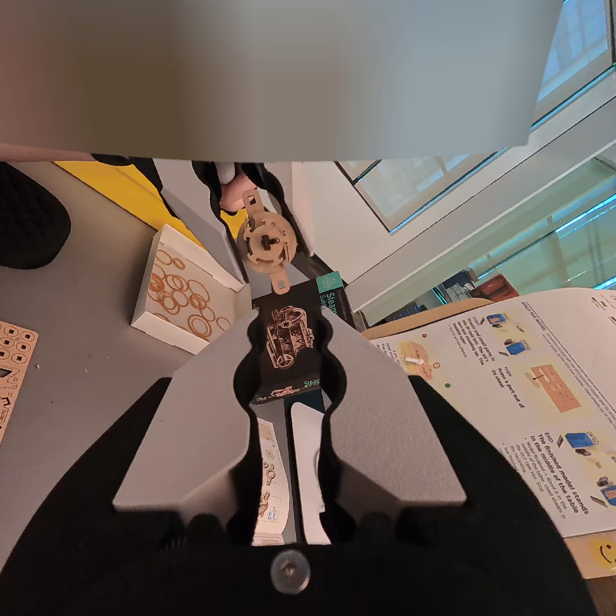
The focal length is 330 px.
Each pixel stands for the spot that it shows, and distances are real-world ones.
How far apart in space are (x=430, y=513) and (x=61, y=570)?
0.208 feet

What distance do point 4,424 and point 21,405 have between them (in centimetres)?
1.9

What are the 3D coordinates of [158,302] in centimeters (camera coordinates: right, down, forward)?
(-19.9, -0.3, 43.8)

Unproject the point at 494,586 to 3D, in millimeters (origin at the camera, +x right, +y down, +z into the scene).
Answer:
(28, 42, 47)

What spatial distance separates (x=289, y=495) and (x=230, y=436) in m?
0.385

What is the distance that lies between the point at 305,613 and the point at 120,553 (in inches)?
1.27

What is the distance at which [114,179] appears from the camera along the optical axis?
1.498ft

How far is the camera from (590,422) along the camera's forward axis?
35.1 cm

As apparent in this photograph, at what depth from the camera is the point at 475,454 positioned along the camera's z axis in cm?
7.1

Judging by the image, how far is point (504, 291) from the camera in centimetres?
384.7

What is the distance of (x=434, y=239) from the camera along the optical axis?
350.1 centimetres

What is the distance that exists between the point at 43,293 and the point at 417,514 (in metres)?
0.390

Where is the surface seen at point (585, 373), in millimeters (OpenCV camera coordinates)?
(315, 78, 388)

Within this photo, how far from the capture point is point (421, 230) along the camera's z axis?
3.652 meters

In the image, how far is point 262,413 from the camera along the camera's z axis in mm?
477

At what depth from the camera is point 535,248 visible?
4118 mm

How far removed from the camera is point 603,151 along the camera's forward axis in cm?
295.8
